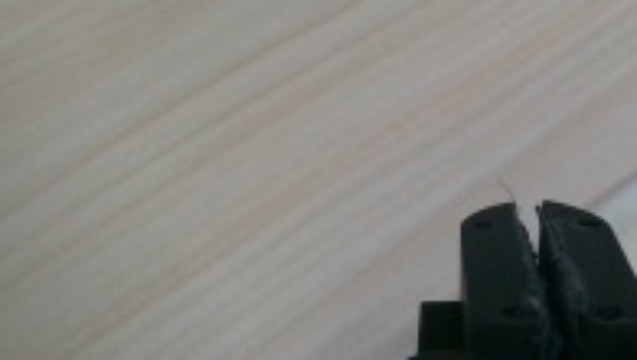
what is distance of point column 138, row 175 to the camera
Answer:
It's roughly 21.3 cm from the lens.
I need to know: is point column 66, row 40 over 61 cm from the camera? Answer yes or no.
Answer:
No.
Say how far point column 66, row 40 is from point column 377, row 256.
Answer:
They're about 13.4 cm apart.
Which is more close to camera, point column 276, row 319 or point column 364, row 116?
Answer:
Looks like point column 276, row 319.
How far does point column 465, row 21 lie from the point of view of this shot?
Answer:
21.4 cm, roughly.
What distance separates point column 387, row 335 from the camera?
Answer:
Maybe 16.7 cm.
